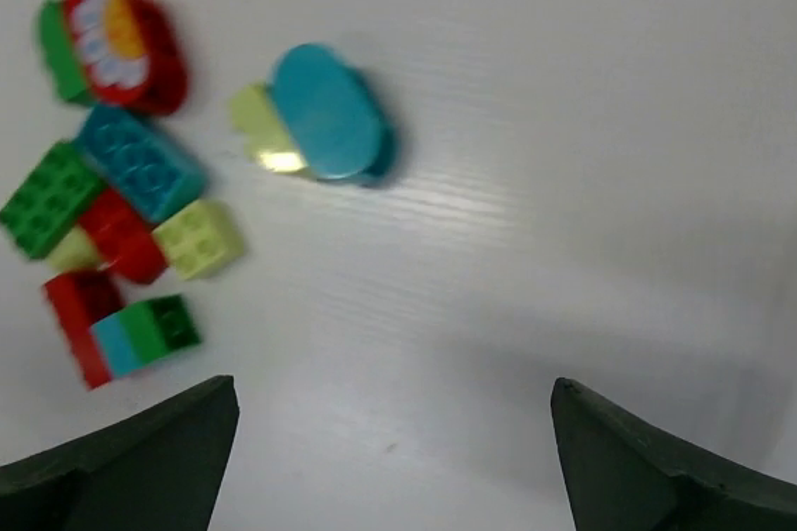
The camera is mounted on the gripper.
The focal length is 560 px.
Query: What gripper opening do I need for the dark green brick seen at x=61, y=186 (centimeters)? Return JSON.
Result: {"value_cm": 3.1}
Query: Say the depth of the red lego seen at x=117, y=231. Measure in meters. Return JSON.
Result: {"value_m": 0.291}
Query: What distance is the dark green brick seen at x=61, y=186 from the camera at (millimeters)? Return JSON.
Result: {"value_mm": 286}
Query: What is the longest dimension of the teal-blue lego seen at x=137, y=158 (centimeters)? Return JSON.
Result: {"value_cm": 6.7}
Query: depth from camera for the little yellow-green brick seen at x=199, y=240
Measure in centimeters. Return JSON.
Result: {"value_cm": 27.9}
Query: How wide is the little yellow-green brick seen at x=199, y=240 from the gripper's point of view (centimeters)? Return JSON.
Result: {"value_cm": 3.8}
